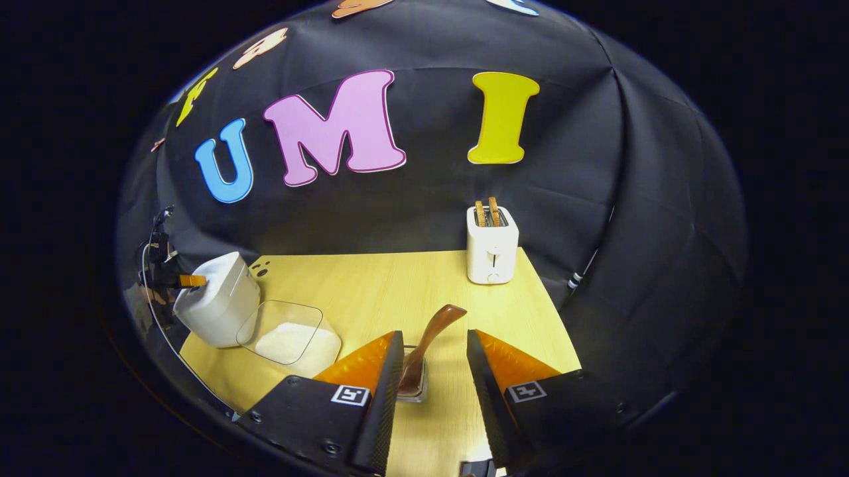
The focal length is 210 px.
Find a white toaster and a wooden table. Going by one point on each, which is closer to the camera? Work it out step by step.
White toaster: pixel (491, 246), depth ~ 46.3 cm
Wooden table: pixel (372, 292), depth ~ 55.3 cm
Compare the depths: 46.3 < 55.3
Closer to the camera: white toaster
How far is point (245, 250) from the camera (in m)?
0.700
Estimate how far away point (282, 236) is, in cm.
65.8
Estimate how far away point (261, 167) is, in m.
0.444
